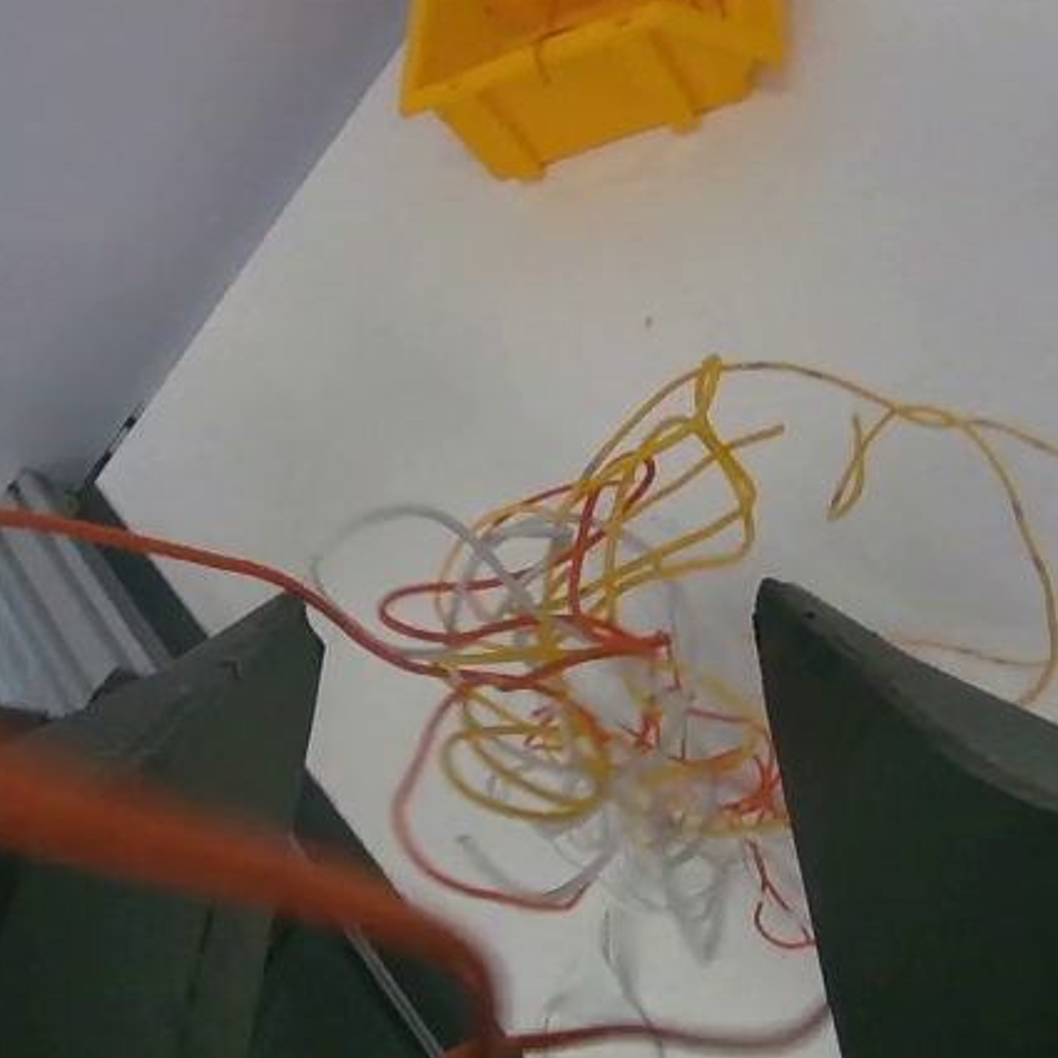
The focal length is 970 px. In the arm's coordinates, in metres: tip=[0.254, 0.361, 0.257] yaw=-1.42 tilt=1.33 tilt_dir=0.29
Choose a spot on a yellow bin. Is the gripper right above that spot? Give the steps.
Yellow bin: at (533, 75)
Where the gripper would land: (875, 777)
Error right in the image: about -0.096 m
Error up in the image: about 0.314 m
Image right, in the arm's axes = (cos(yaw), sin(yaw)) = (cos(-1.42), sin(-1.42)) = (0.150, -0.989)
Image up, in the arm's axes = (-sin(yaw), cos(yaw)) = (0.989, 0.150)
Move = error right * image right + error up * image up = -0.096 * (0.150, -0.989) + 0.314 * (0.989, 0.150) = (0.296, 0.142) m
Target = tip + move = (0.254, 0.361) + (0.296, 0.142) = (0.550, 0.503) m
Length of the move = sqrt(0.296^2 + 0.142^2) = 0.328 m
Lined up (within 0.02 m)? 0.328 >= 0.02, so no
